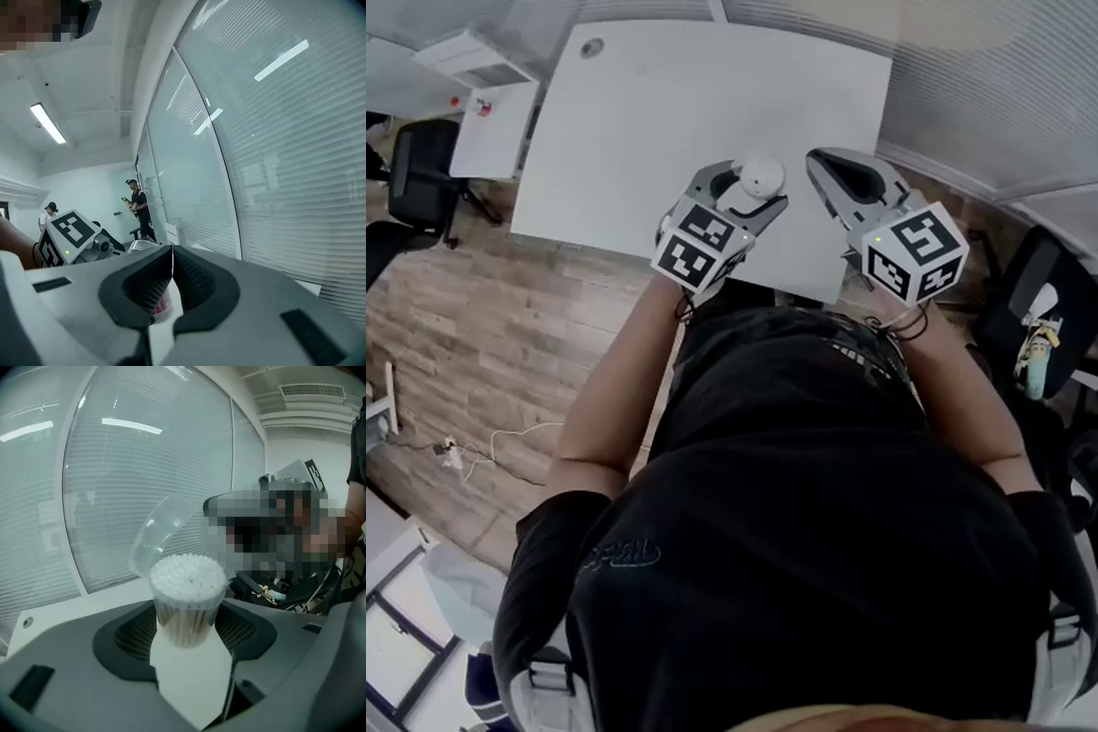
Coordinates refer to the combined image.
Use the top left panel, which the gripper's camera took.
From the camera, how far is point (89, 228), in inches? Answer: approximately 5.7 in
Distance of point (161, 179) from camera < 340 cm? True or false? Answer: true
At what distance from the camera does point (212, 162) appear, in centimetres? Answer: approximately 59.9 cm
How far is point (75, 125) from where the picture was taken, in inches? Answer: approximately 79.5 in
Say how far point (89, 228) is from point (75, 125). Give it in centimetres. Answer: approximately 347.8 cm
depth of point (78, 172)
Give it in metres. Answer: approximately 2.460 m
